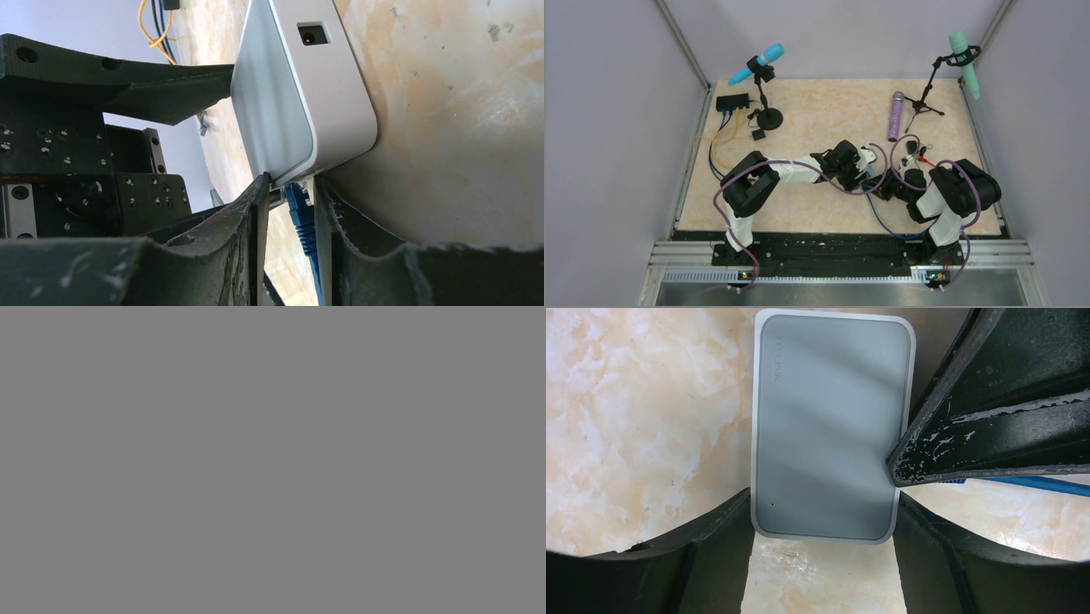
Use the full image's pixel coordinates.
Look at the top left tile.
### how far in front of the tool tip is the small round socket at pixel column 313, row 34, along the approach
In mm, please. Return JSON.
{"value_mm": 8}

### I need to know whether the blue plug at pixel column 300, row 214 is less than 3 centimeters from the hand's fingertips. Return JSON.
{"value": true}

